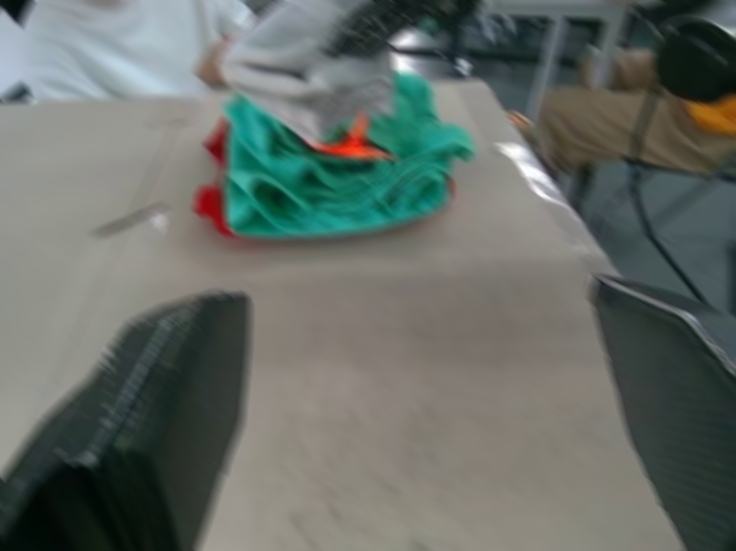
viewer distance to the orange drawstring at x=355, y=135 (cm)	42.4
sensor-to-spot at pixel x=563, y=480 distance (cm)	25.1
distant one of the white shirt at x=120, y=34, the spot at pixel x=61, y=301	white shirt at x=120, y=34
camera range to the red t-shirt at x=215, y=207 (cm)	43.6
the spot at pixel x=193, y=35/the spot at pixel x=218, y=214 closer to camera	spot at pixel x=218, y=214
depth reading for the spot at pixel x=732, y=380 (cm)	6.2
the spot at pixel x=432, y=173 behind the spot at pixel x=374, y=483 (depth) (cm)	17.1
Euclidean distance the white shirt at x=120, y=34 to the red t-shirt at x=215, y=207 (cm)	60.9
